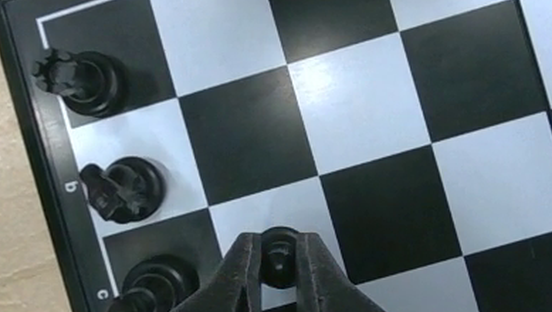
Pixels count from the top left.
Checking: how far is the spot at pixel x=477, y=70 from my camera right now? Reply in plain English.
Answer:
It's 16.5 centimeters away.
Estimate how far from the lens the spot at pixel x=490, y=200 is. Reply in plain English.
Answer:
It's roughly 16.4 centimeters from the lens.
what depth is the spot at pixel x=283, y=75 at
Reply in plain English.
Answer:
Roughly 17.0 centimeters.
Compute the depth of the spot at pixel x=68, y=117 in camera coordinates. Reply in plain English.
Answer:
Roughly 17.4 centimeters.
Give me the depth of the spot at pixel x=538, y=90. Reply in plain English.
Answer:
It's 16.4 centimeters away.
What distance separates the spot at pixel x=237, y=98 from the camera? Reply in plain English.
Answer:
Estimated at 17.0 centimeters.
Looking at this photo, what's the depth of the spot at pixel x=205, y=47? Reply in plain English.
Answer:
I'd estimate 17.1 centimeters.
